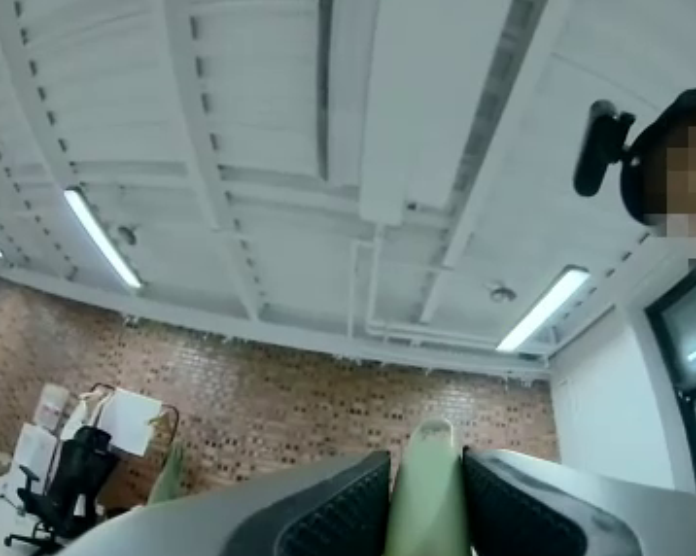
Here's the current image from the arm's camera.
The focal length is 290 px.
Find the depth of the spot at (x=249, y=160).
1) 2.0 m 2) 1.3 m
-> 1) 2.0 m
How far does the spot at (x=409, y=201) lie from the point of view of this shot?
1) 1.6 m 2) 0.5 m 3) 0.9 m 4) 0.3 m
-> 1) 1.6 m
2 m: is the spot at (x=218, y=284) farther than that from the camera?
1) No 2) Yes
-> 2) Yes
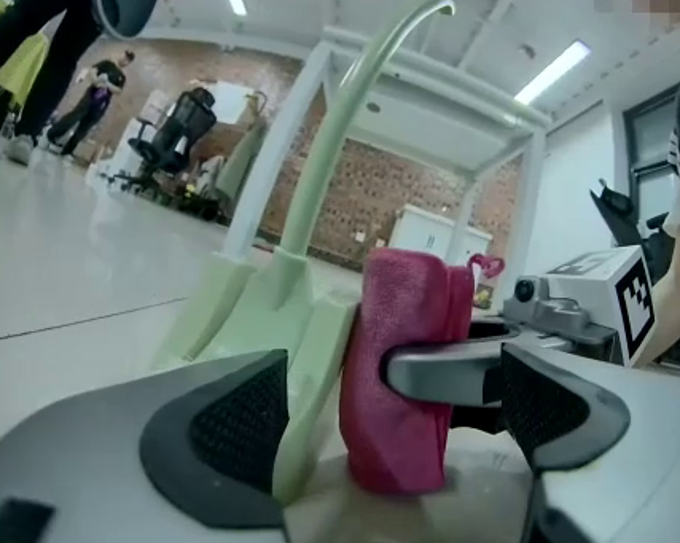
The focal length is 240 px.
Find the depth of the spot at (x=543, y=220).
1) 2.3 m 2) 3.3 m
-> 1) 2.3 m
How far does the spot at (x=596, y=147) lie from the point of view of this shot?
1) 5.7 m 2) 2.9 m 3) 1.5 m
-> 3) 1.5 m
0.3 m: is the spot at (x=554, y=293) farther than that from the camera?
1) Yes 2) No
-> 2) No
